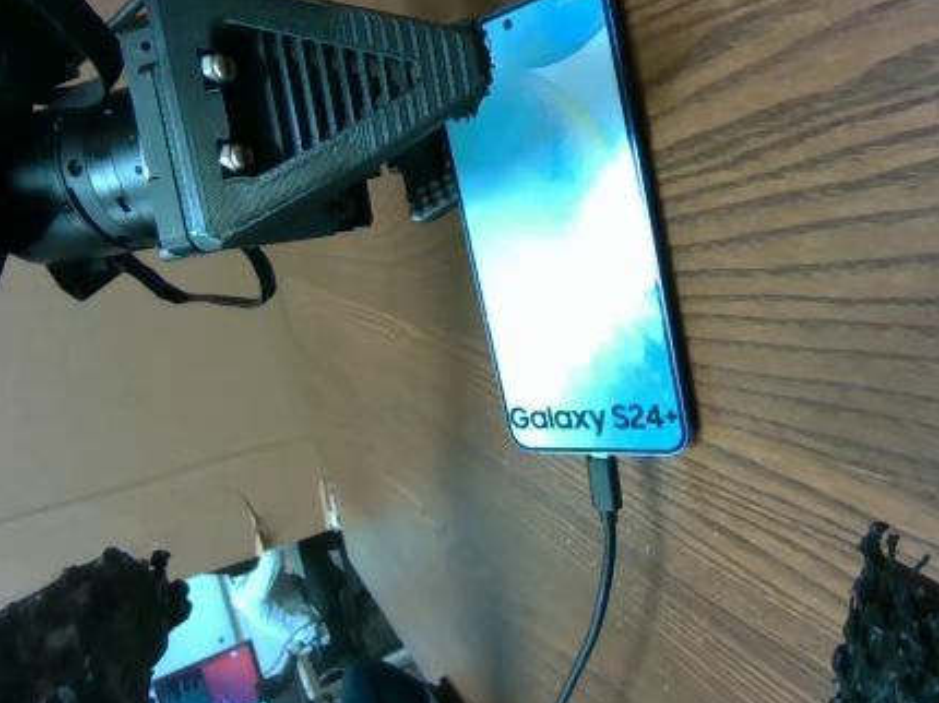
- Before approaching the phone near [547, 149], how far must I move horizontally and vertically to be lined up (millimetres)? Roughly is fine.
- Right 11 millimeters, then up 27 millimeters.
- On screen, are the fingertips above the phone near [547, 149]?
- No.
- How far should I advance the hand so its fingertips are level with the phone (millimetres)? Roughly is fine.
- ~179 millimeters.
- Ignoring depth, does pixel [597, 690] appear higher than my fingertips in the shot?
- No.
